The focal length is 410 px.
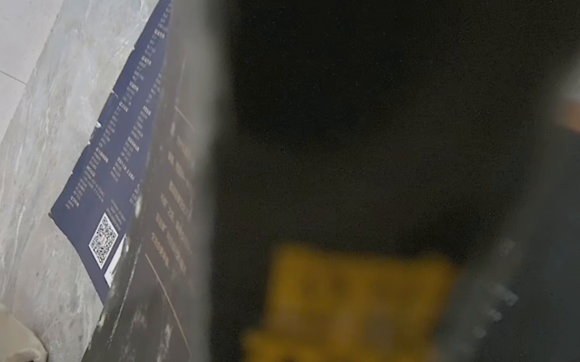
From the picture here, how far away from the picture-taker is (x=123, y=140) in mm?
244

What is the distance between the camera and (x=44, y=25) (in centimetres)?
47.4

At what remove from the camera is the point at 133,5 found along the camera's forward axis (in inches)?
12.25

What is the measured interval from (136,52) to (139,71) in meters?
0.02

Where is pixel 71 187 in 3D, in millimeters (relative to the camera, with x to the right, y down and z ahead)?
(-155, 5, 273)

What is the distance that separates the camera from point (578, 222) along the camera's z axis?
0.11m

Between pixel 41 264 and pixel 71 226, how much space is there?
0.247 ft

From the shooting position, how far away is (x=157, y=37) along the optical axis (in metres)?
0.26

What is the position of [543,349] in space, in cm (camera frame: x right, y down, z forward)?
(6.3, 4.0, 10.5)

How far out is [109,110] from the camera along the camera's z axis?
0.27 m

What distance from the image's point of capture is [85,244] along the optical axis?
0.24 metres

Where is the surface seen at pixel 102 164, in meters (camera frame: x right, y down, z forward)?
(-0.122, -0.010, 0.253)

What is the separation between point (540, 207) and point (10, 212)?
0.44m

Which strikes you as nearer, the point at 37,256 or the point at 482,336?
the point at 482,336

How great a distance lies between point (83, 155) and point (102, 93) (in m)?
0.06

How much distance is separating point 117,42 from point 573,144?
11.75 inches

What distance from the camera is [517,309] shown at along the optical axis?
0.11m

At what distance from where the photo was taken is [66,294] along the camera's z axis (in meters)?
0.26

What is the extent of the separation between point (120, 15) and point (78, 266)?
18.6 centimetres
